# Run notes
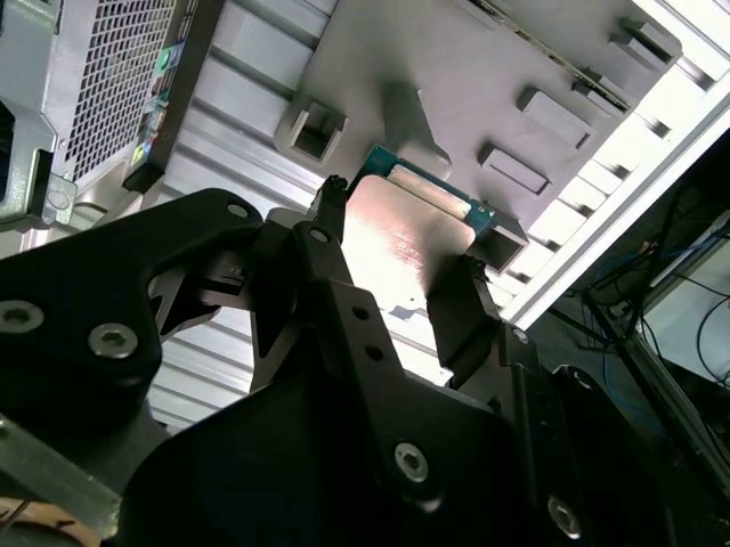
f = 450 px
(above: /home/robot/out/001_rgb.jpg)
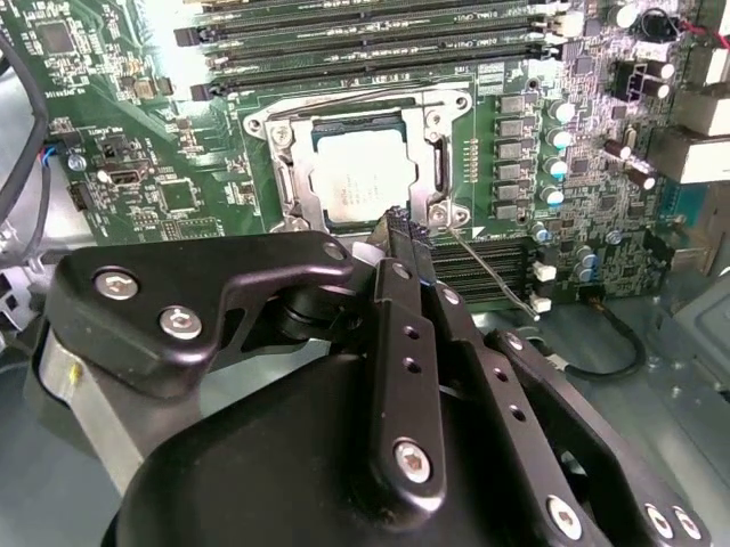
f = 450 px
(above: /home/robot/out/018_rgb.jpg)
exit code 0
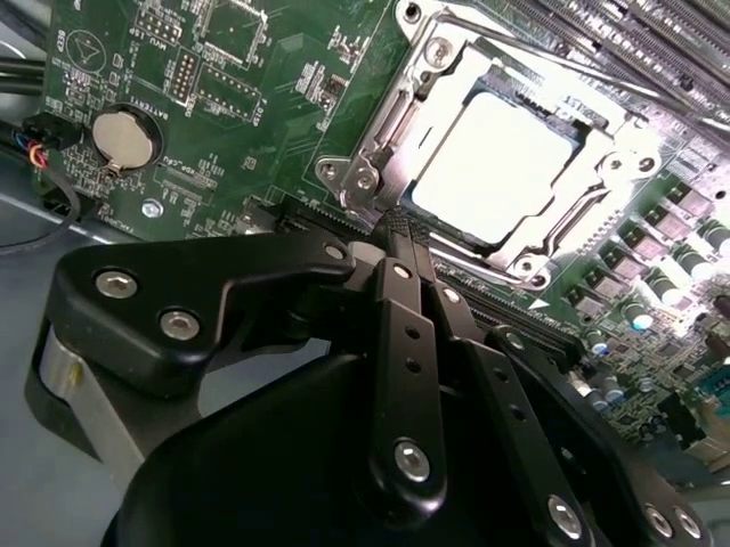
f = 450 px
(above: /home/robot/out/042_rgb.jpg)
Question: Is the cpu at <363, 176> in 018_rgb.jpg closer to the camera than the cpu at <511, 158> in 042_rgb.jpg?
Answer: no

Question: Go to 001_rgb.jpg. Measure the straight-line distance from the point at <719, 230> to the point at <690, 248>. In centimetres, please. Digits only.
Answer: 6.8

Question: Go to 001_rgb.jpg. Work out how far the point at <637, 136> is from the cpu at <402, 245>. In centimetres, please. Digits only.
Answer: 29.6

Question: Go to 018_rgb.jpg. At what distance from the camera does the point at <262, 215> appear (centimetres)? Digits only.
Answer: 22.9

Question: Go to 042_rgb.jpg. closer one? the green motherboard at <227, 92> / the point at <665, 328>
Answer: green motherboard at <227, 92>

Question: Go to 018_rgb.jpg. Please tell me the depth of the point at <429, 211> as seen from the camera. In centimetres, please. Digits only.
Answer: 22.4

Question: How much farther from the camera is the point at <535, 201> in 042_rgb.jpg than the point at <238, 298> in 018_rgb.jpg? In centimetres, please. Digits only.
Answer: 6.7

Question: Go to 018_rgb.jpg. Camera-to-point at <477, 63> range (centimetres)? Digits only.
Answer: 19.2

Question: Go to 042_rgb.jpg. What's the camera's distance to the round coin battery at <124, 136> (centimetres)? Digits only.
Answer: 15.0

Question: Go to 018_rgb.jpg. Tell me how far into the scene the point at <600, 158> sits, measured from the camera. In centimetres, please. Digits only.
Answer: 21.7

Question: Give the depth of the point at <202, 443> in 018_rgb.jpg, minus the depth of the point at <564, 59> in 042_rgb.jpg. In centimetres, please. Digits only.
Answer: -7.6

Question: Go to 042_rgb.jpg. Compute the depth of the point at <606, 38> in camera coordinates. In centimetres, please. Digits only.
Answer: 13.1

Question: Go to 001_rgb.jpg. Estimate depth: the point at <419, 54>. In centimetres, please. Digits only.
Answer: 30.9

